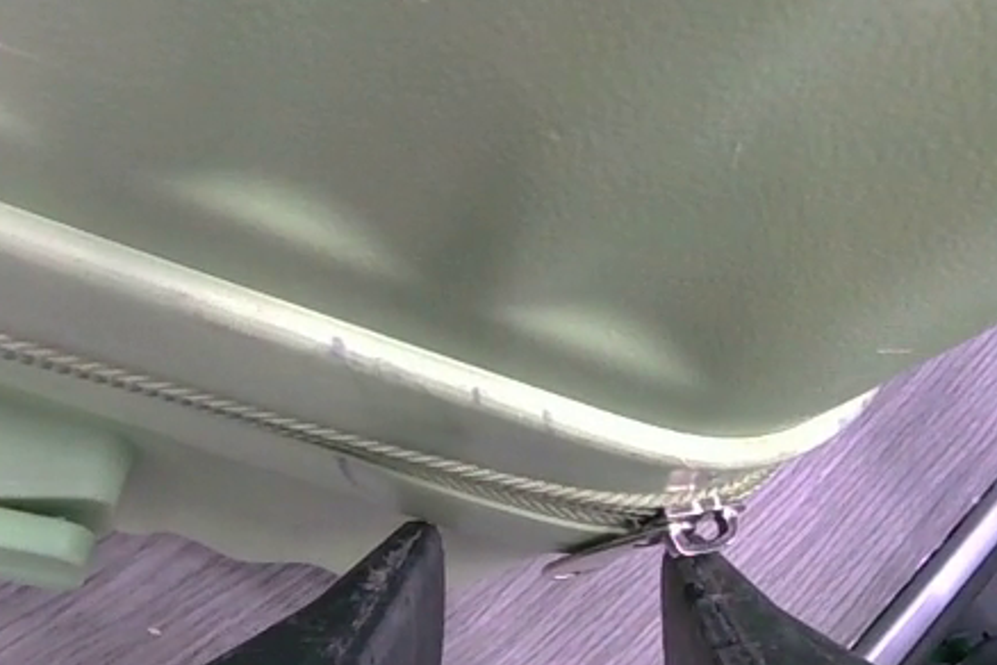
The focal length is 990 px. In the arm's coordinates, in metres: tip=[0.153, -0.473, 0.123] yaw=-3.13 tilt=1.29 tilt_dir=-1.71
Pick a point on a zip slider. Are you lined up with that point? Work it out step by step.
Zip slider: pixel (697, 527)
Where the gripper would land, going straight down: (549, 554)
Gap right in the picture ≈ 0.005 m
Gap up in the picture ≈ -0.003 m
Picture right, in the arm's axes = (cos(yaw), sin(yaw)) = (cos(-3.13), sin(-3.13)) = (-1.000, -0.012)
Picture up, in the arm's axes = (-sin(yaw), cos(yaw)) = (0.012, -1.000)
Move = gap right · picture right + gap up · picture up = 0.005 · (-1.000, -0.012) + (-0.003) · (0.012, -1.000) = (-0.005, 0.003) m
New position = tip + move = (0.153, -0.473) + (-0.005, 0.003) = (0.148, -0.470) m
Length of the move = √((-0.005)² + 0.003²) = 0.006 m
Lined up (within 0.02 m)? 0.006 < 0.02, so yes
